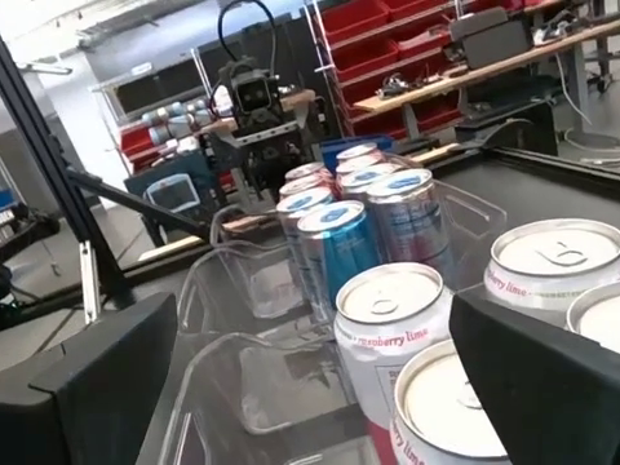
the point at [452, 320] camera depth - 11 cm
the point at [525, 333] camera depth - 8 cm
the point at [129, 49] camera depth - 423 cm
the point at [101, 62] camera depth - 423 cm
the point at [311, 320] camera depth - 45 cm
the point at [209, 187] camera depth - 294 cm
